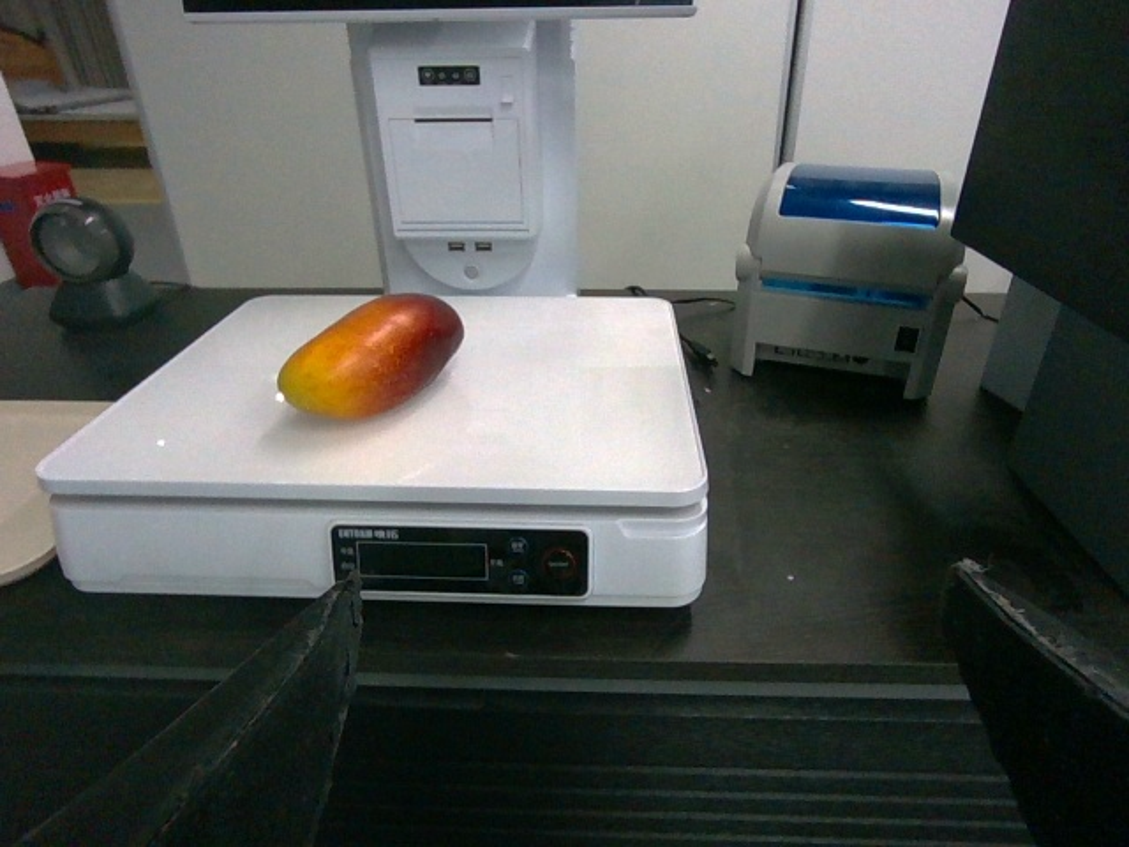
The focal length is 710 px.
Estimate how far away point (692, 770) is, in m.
0.413
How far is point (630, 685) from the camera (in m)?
0.384
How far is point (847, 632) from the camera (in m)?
0.389
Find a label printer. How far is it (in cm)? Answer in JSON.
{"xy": [851, 267], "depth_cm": 58.5}
